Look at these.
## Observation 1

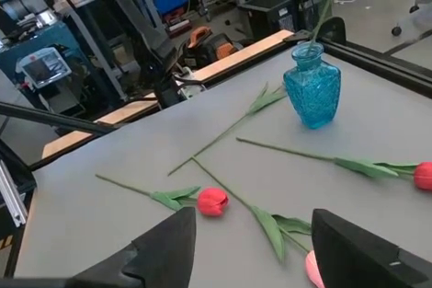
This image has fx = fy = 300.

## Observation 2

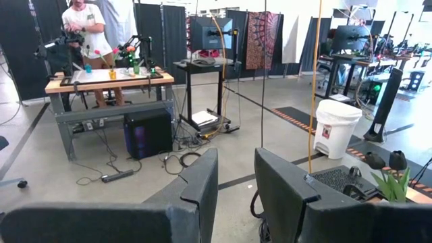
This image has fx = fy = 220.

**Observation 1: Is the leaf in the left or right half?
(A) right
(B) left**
A

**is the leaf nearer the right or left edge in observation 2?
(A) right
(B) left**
A

